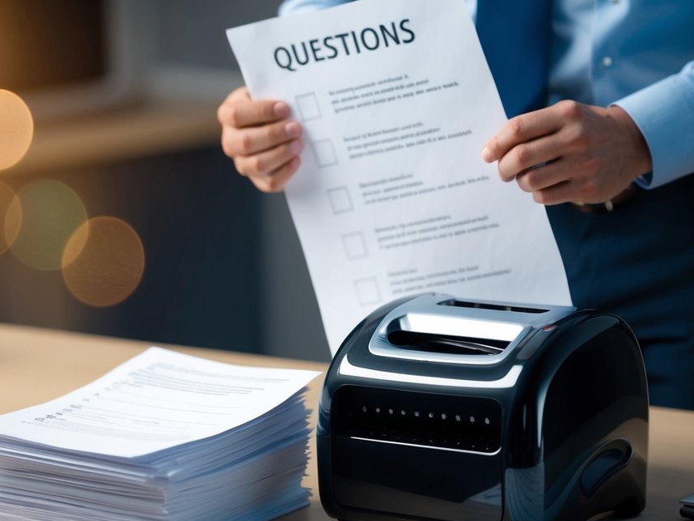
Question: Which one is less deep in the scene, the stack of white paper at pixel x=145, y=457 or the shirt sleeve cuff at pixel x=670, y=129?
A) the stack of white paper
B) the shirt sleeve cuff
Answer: A)

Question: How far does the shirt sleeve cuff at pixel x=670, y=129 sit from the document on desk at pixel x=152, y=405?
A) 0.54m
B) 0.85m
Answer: A)

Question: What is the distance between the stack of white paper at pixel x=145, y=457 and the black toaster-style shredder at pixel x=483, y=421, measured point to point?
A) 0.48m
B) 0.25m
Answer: B)

